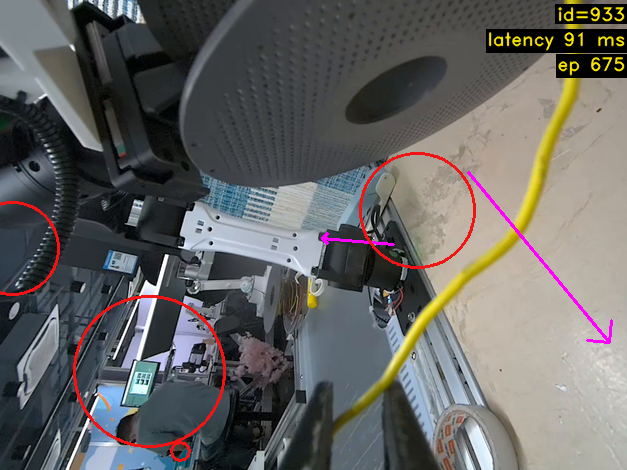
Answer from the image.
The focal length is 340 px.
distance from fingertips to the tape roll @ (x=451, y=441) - 0.354 m
